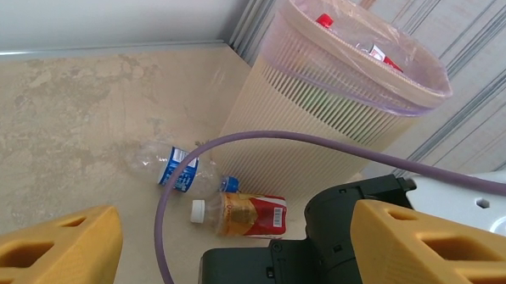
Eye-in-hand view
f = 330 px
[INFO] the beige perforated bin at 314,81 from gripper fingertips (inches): 13
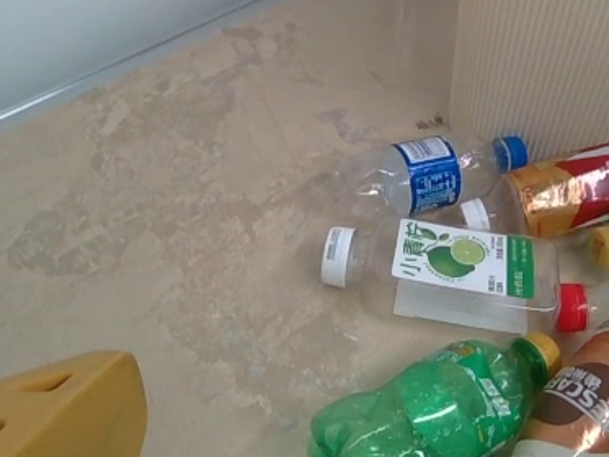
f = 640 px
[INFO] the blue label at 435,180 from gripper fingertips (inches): 15
